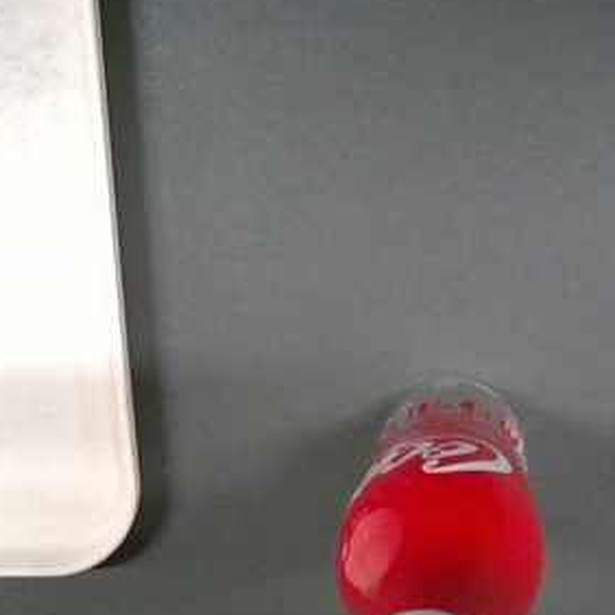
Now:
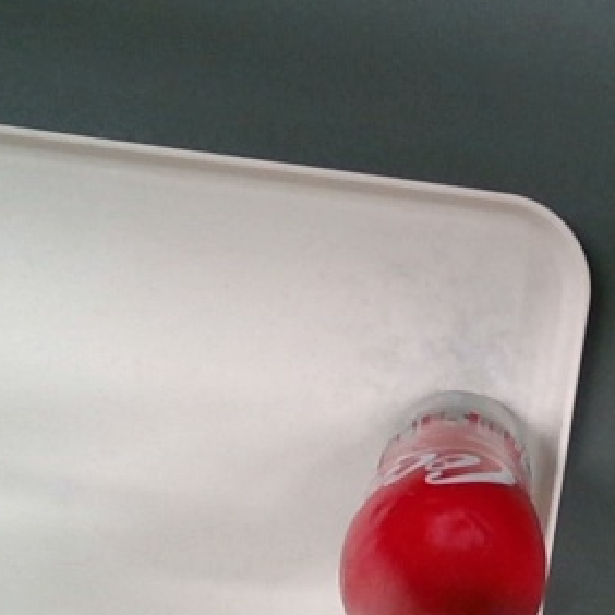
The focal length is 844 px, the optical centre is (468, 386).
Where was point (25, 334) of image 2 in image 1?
out of view
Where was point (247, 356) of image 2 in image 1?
out of view
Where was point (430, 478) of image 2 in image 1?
moved
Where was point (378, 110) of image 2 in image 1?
out of view
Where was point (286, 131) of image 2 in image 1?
out of view
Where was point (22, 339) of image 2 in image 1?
out of view
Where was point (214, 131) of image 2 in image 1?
out of view
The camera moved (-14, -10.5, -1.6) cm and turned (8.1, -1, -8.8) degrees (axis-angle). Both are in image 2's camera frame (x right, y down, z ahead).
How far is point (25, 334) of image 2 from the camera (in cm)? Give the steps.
Same point in image 1: out of view, so can't triangulate
Depth ≈ 32.3 cm
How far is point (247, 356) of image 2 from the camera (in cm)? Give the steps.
Same point in image 1: out of view, so can't triangulate
Depth ≈ 32.2 cm
